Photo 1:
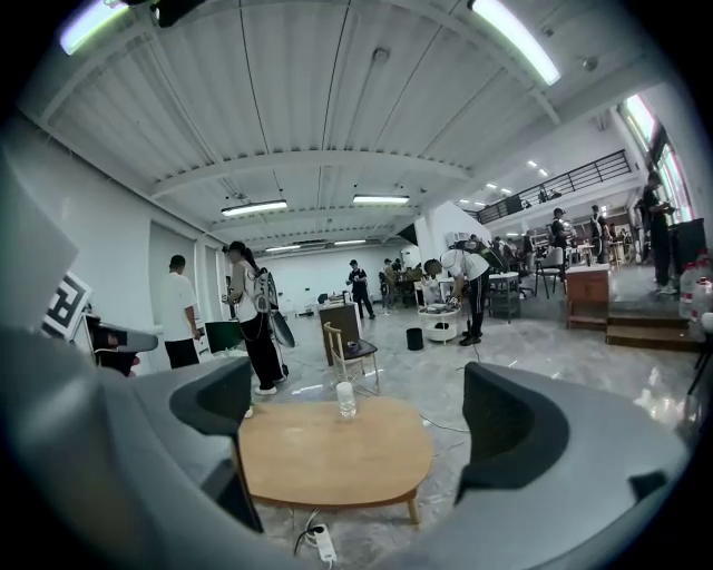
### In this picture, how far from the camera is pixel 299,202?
About 10.9 ft.

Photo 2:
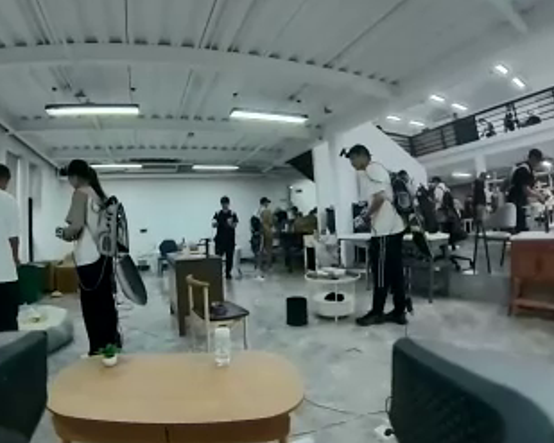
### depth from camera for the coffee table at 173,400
Roughly 2.6 ft from the viewpoint.

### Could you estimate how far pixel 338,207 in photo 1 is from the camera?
12.9 ft, roughly.

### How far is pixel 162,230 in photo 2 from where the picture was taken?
It's roughly 15.6 ft from the lens.

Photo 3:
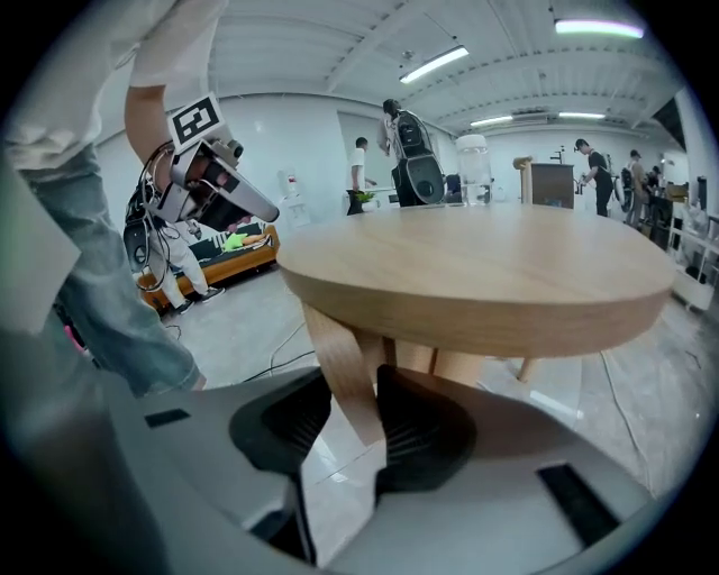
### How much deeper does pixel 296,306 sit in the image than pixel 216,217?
2.8 ft more distance.

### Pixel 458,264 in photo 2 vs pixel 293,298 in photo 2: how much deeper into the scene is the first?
2.1 ft behind.

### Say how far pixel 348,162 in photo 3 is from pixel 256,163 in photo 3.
Somewhere around 4.9 ft.

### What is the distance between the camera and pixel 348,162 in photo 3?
Looks like 8.4 ft.

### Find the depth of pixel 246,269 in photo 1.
5.1 ft from the camera.

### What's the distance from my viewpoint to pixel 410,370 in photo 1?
Roughly 5.5 ft.

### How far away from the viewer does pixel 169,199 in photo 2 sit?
Looks like 16.0 ft.

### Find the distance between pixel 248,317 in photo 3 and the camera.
Looks like 3.4 ft.

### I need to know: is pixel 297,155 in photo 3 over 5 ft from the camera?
yes

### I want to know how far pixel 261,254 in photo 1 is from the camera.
About 14.6 ft.

